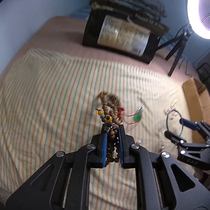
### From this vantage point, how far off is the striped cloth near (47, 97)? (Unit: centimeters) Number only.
17.1

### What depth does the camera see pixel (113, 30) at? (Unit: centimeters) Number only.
22.4

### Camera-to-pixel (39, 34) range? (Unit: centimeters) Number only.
23.9

